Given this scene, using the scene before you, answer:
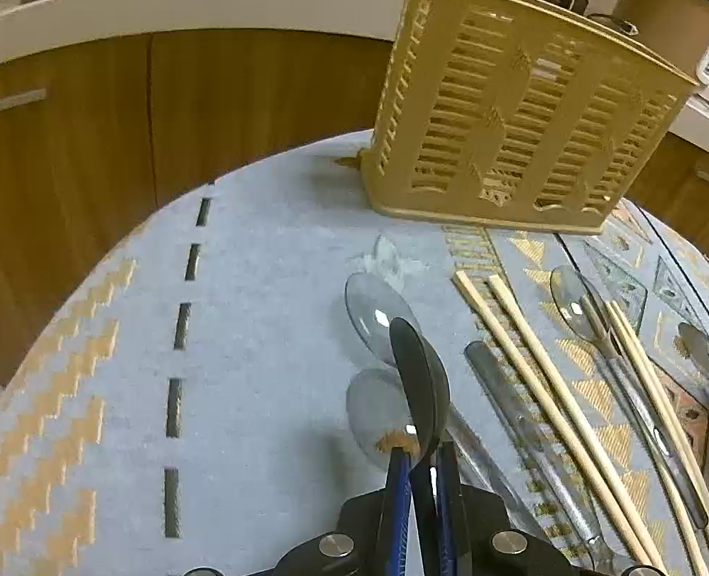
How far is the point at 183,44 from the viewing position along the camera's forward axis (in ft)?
1.069

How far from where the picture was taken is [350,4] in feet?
1.035

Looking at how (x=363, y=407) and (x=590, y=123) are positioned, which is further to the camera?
(x=590, y=123)

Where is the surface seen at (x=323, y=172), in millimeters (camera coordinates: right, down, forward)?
(-22, -77, 287)

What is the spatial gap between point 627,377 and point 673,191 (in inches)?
20.93

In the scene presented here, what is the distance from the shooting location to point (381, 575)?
0.224 ft

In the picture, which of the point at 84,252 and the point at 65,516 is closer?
the point at 65,516

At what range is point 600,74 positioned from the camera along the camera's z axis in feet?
0.628

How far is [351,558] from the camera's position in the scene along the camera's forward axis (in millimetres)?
71

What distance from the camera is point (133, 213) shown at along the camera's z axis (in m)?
0.447

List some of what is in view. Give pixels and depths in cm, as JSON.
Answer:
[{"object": "tan slotted utensil holder", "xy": [517, 109], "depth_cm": 21.1}, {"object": "patterned cloth", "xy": [255, 279], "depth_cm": 21.5}, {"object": "knife", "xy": [517, 421], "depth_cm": 17.8}, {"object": "dark spoon", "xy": [421, 379], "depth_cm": 13.0}]

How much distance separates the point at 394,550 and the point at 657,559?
153 millimetres

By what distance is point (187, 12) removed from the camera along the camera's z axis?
29.4 cm

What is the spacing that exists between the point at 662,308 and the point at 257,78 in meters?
0.386

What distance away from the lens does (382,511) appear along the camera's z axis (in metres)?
0.086

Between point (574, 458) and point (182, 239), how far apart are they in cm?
22.8

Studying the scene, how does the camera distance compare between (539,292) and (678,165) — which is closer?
(539,292)

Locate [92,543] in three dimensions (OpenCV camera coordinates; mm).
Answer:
(-103, 87, 120)
